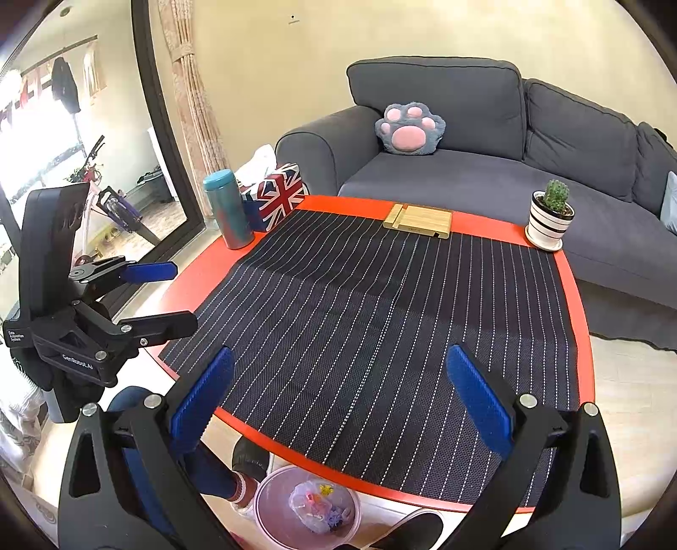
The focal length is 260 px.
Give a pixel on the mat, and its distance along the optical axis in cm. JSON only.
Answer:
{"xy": [381, 321], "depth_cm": 33.4}

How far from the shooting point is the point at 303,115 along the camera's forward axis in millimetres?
1151

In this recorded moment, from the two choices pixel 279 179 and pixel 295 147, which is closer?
pixel 279 179

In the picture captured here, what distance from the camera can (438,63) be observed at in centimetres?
74.2

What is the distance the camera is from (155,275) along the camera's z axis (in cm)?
20.4

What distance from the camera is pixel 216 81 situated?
42.89 inches

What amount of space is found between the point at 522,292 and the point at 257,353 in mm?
399

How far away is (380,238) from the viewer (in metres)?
0.474

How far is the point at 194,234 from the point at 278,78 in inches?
43.69

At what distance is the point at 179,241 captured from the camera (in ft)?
4.761

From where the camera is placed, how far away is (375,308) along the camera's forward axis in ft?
1.141

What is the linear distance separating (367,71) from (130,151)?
105.42 inches

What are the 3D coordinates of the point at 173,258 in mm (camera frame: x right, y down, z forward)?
(-1038, -100, 1412)

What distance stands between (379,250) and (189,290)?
36.0 cm

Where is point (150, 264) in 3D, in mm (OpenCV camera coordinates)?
(-177, -9, 201)

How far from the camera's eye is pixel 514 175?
0.735m

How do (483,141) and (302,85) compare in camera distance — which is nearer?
(483,141)

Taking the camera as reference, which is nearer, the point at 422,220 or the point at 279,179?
the point at 422,220

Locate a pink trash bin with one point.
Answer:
(279, 513)
